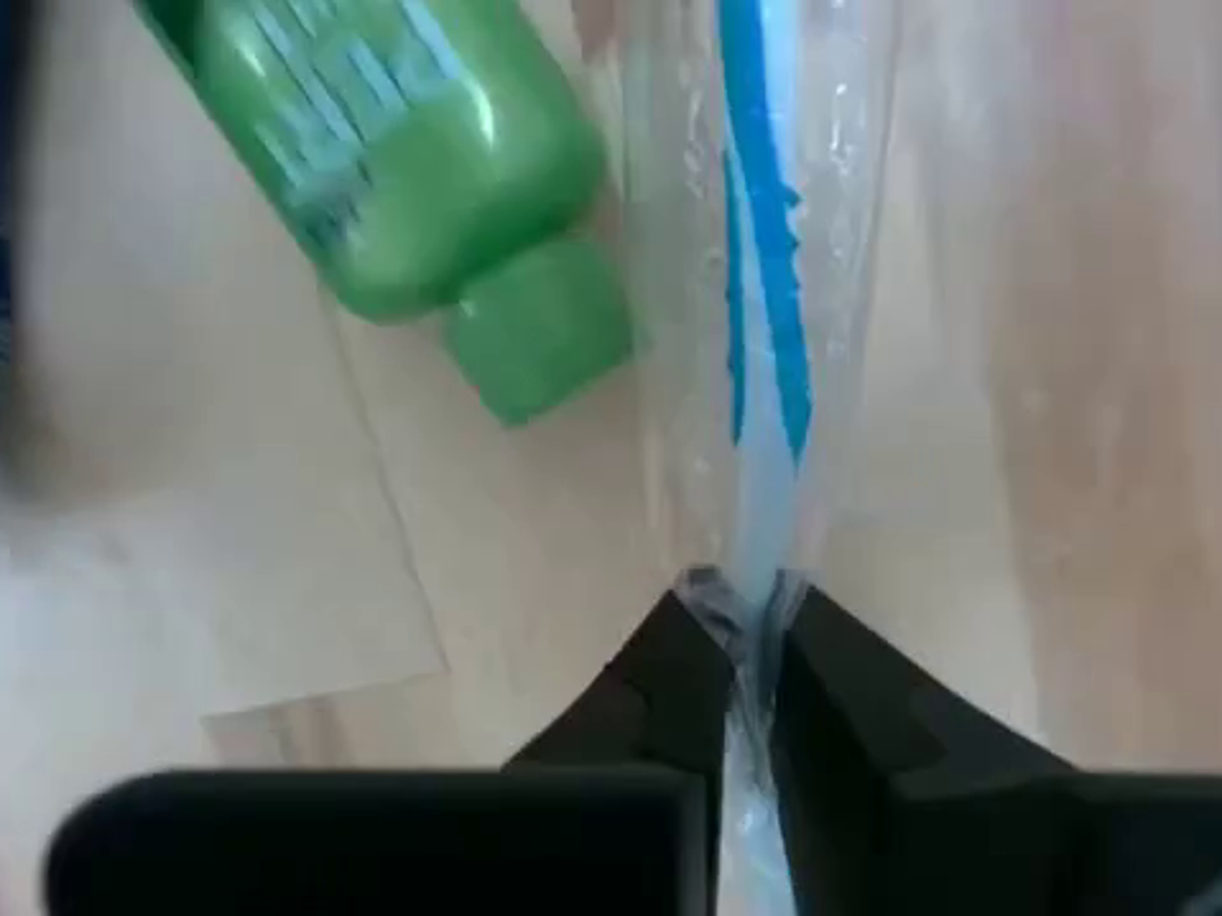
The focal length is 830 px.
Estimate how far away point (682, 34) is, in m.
0.104
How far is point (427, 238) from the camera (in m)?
0.091
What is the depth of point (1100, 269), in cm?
10.8
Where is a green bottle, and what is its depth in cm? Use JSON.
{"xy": [394, 103], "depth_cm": 8.6}
